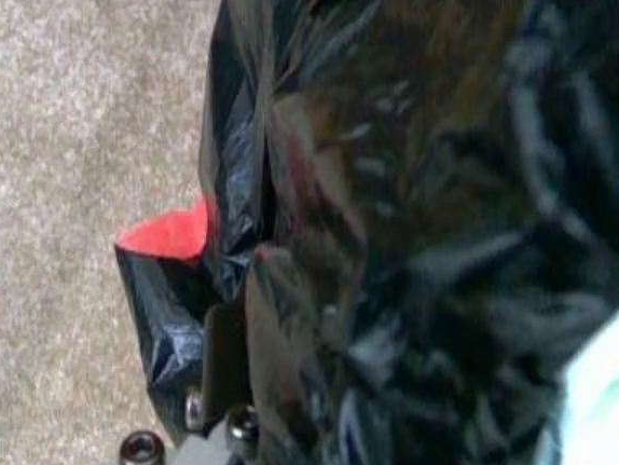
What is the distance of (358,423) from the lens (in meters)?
0.068

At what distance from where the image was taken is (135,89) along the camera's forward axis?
1.131 feet

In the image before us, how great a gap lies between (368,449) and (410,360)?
0.011m

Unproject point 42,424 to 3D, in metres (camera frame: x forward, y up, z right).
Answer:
(0.274, -0.081, -0.151)

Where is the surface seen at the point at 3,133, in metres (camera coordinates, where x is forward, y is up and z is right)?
(0.319, 0.049, -0.197)

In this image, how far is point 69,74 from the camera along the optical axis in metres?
0.339

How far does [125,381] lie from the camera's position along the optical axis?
0.290 metres

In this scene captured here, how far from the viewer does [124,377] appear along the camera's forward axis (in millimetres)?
290

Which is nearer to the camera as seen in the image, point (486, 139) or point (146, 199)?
point (486, 139)

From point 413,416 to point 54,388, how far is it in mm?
272

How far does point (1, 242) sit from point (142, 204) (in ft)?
0.290

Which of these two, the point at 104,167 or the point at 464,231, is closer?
the point at 464,231

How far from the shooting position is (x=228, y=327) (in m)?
0.115

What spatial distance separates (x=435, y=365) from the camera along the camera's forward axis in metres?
0.064

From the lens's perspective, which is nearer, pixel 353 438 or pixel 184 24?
pixel 353 438

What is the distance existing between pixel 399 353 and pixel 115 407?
0.850 feet

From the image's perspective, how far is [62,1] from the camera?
355mm
